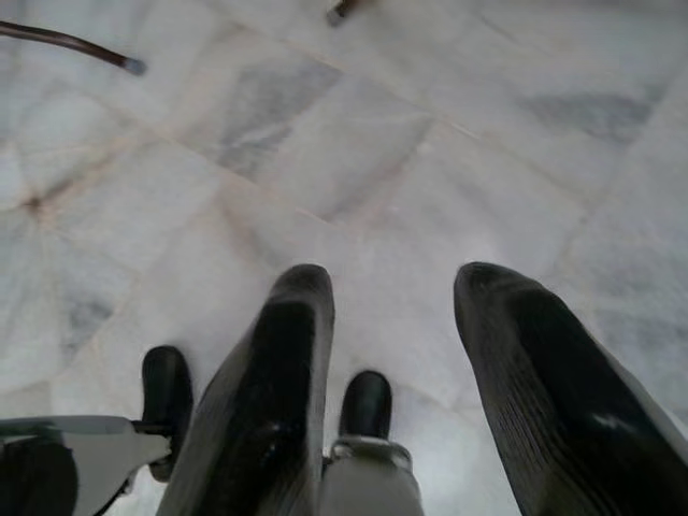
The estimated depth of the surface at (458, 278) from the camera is 10.0 centimetres.
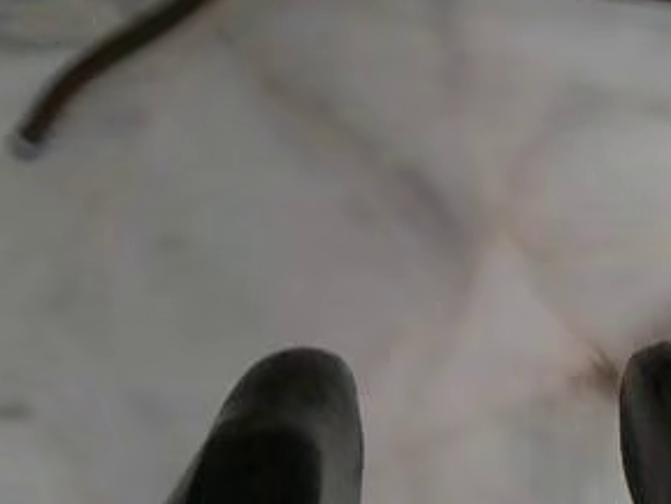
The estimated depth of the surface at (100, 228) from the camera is 82.3 centimetres.
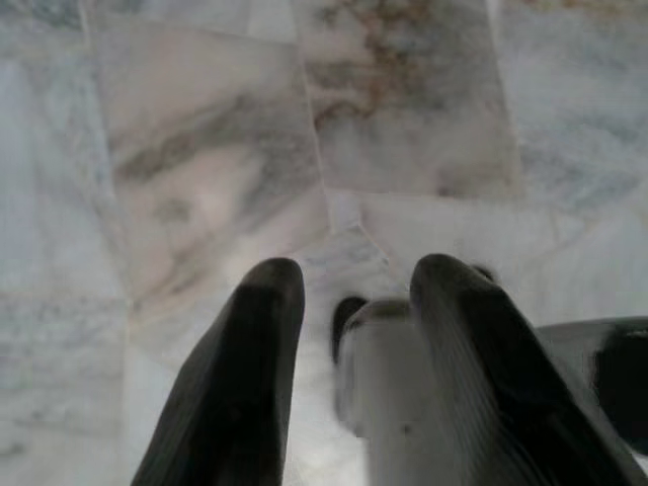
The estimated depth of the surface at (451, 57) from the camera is 67.1 centimetres.
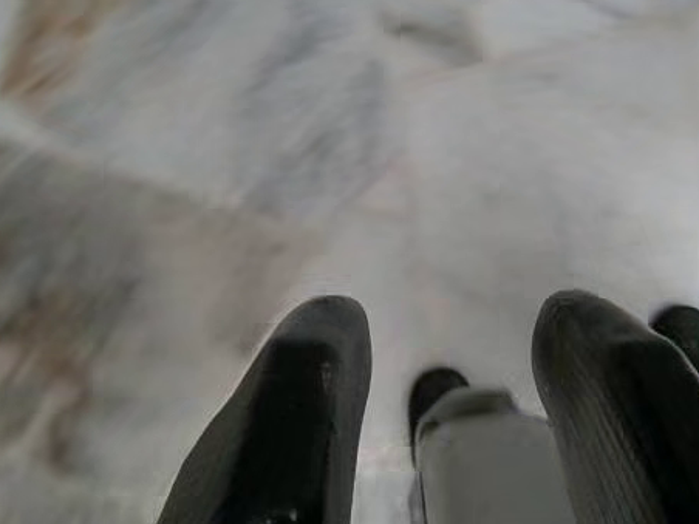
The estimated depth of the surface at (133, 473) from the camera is 67.4 centimetres.
